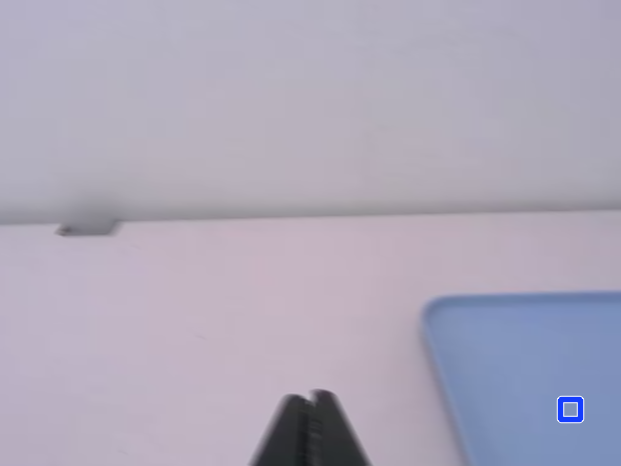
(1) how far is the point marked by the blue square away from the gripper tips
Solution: 31.1 centimeters
